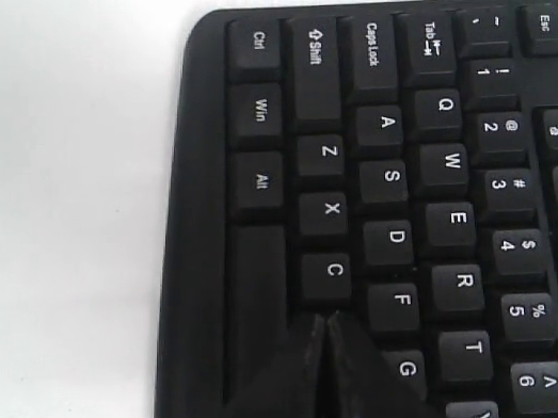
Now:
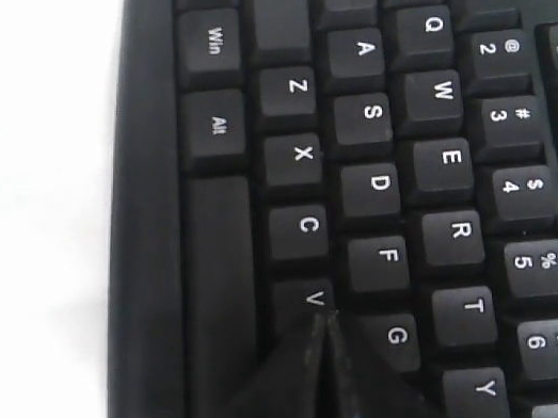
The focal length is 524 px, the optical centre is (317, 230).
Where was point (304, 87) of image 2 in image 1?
[334, 152]
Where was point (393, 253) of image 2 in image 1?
[406, 297]
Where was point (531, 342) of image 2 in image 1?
[522, 381]
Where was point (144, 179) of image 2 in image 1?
[195, 224]
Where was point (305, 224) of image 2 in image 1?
[332, 269]
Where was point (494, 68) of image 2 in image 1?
[496, 144]
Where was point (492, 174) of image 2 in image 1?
[492, 234]
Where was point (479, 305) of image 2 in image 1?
[478, 346]
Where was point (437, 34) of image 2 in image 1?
[449, 113]
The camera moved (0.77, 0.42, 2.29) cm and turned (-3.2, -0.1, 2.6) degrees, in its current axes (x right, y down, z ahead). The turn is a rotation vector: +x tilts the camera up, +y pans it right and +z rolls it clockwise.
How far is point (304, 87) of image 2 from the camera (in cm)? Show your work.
Match in image 1: (334, 152)
Lens distortion: small
Corrected for the turn = (334, 152) rotated by (3.2, 0.1, -2.6) degrees = (331, 121)
Disparity in y = 121 - 87 = 34 px
Pixels from centre = 121 - 230 = -109 px
Depth = (focal length * move down - pixels from centre * move ahead) / disparity = (524 * 0.42 - (-109) * 2.29) / 34 = (220.08 - (-249.61)) / 34 = 469.69 / 34 = 13.8 cm
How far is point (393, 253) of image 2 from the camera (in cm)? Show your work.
Match in image 1: (406, 297)
Lens distortion: small
Corrected for the turn = (406, 297) rotated by (3.2, 0.1, -2.6) degrees = (409, 263)
Disparity in x = 409 - 393 = 16 px
Pixels from centre = 409 - 317 = 92 px
Depth = (focal length * move right - pixels from centre * move ahead) / disparity = (524 * 0.77 - 92 * 2.29) / 16 = (403.48 - 210.68) / 16 = 192.8 / 16 = 12.1 cm
